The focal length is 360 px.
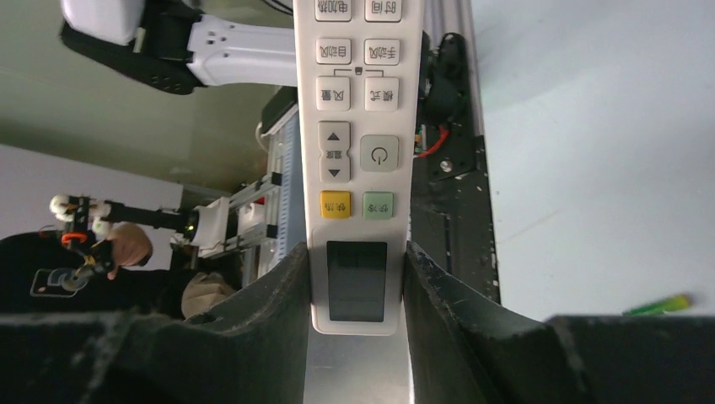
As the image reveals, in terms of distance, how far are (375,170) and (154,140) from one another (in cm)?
194.0

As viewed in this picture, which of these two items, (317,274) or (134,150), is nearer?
(317,274)

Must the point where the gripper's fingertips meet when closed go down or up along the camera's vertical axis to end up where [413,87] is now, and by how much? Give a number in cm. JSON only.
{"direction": "up", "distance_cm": 5.1}

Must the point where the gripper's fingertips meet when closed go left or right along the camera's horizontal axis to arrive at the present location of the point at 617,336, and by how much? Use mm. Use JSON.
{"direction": "right", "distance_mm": 24}

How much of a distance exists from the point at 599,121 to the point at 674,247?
0.129 meters

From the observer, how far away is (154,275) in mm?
955

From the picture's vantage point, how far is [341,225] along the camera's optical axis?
0.123 m

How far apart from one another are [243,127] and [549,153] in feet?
5.297

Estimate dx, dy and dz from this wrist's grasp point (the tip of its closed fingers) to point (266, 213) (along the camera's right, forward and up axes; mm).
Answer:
(-212, 674, -5)

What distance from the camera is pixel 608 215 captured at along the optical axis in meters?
0.319

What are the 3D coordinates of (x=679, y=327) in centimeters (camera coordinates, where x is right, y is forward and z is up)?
(2.9, 3.3, -1.2)

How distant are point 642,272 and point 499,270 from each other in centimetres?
12.7

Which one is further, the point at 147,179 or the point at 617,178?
the point at 147,179

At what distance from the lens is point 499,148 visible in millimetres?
417

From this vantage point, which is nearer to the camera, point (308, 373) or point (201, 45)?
point (201, 45)

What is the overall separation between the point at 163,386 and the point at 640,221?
0.365 metres

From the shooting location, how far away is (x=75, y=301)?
750mm

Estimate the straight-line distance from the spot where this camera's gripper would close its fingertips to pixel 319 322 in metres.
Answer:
0.034

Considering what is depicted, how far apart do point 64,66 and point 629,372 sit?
178.1 cm

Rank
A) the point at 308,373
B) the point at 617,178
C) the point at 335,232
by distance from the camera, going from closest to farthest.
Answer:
the point at 335,232
the point at 617,178
the point at 308,373

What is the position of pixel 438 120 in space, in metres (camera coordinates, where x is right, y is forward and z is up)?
(0.099, 0.457, 0.104)

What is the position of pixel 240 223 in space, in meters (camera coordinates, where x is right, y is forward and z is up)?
(-0.300, 0.910, -0.050)

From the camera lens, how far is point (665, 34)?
0.312 metres

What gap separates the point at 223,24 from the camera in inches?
15.45

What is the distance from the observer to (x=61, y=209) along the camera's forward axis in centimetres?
104.0

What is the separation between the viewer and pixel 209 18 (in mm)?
394

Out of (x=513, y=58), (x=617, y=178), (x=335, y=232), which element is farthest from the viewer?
(x=513, y=58)
